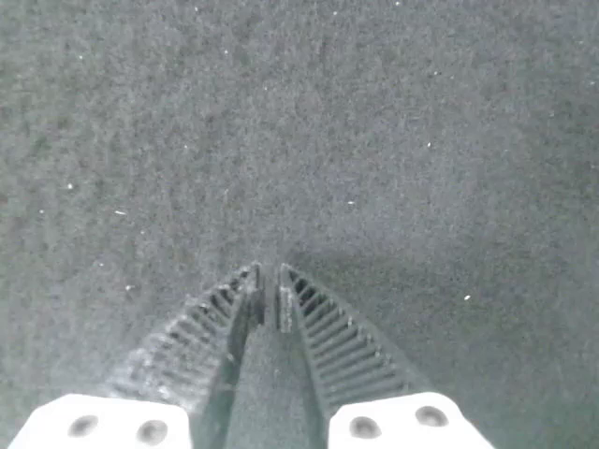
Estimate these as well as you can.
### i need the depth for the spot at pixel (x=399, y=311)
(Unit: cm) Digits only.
13.0

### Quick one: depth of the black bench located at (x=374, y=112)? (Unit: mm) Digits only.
134

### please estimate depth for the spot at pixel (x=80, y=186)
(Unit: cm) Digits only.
13.3

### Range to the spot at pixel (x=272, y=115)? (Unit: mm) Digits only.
134

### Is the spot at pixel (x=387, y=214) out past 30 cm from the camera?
nope

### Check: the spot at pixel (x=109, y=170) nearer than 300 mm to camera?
yep

